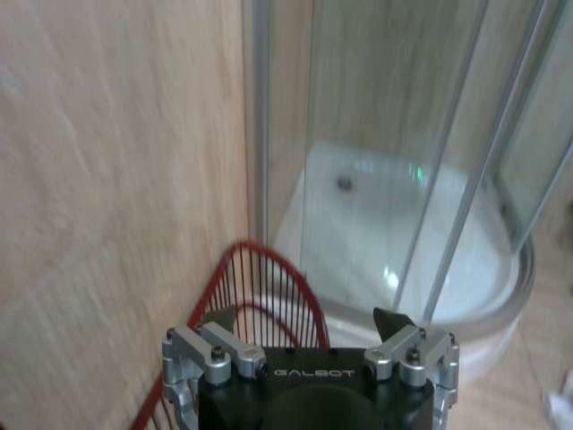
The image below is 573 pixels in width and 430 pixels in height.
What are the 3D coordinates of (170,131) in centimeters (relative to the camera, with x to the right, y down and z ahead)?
(-15.9, -8.5, 38.7)

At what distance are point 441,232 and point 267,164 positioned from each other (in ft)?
1.337

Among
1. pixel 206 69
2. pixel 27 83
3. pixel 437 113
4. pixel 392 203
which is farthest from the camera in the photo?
pixel 392 203

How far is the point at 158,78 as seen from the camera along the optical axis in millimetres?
348

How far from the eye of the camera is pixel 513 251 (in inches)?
42.94

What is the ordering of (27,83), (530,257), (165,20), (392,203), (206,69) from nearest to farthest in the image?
(27,83) → (165,20) → (206,69) → (392,203) → (530,257)

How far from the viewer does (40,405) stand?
0.271m

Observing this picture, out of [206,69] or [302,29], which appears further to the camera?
[302,29]

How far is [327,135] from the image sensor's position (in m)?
0.622

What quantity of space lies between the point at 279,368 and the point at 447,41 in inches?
20.64

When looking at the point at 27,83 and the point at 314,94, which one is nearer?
the point at 27,83

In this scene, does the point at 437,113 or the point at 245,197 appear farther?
the point at 245,197

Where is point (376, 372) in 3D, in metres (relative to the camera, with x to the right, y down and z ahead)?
(0.036, 0.049, 0.122)

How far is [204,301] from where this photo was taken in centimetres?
52.9

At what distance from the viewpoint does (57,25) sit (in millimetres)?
230

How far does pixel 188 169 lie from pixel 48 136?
21.3 cm

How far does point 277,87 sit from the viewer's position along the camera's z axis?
0.608 metres

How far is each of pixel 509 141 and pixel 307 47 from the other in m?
1.088

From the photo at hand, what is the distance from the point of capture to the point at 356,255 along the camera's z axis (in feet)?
2.374

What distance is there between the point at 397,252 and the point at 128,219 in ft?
1.851

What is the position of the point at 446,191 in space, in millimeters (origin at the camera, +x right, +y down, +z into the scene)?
(320, -39, 594)

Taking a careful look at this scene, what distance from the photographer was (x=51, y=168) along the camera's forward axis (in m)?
0.244

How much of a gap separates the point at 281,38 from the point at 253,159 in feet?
0.661
